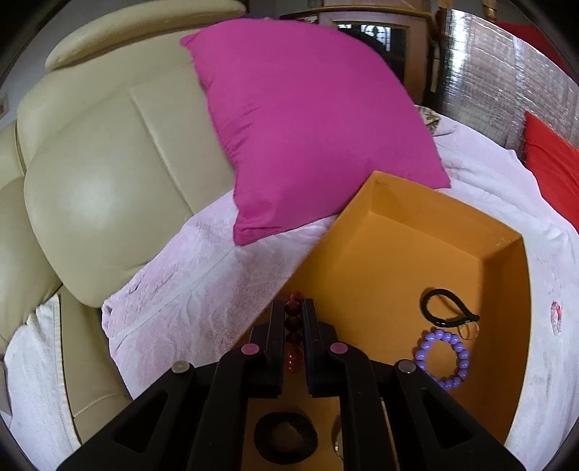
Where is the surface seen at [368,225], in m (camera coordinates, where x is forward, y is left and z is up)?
(0.245, -0.092, 0.026)

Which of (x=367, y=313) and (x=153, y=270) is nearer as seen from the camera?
(x=367, y=313)

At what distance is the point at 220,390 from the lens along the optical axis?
0.181 ft

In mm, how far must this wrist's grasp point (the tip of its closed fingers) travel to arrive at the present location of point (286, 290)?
17

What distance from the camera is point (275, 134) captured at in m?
0.20

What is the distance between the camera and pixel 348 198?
0.24 m

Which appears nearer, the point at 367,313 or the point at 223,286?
the point at 367,313

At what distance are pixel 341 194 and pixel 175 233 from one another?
0.20 m

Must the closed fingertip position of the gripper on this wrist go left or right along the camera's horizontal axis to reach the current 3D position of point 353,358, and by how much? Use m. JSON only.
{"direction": "right", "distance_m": 0.023}

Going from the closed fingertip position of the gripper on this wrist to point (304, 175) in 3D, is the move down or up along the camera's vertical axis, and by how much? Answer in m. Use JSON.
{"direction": "up", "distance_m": 0.108}

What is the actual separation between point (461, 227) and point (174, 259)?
326 mm

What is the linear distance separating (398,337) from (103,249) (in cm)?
33.2

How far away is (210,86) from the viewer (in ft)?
0.67

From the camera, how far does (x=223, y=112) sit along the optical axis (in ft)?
0.67

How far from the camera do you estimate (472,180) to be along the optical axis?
34.8cm

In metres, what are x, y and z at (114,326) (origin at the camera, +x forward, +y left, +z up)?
(0.192, 0.208, -0.093)

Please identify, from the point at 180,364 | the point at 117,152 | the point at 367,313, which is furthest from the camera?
the point at 117,152

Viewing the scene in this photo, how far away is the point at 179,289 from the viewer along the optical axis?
214mm

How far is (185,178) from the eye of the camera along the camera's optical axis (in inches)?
9.75

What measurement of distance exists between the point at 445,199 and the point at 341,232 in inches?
4.83

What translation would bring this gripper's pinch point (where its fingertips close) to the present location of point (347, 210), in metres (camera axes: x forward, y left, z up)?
(0.054, -0.050, 0.067)

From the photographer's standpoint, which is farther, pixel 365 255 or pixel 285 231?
pixel 285 231

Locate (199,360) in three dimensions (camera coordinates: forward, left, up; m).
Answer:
(0.168, 0.080, -0.099)

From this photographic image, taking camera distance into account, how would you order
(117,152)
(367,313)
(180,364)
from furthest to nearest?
(117,152), (367,313), (180,364)

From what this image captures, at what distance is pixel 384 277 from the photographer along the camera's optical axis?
197 millimetres

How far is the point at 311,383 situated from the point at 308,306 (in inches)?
1.80

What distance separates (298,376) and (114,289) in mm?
246
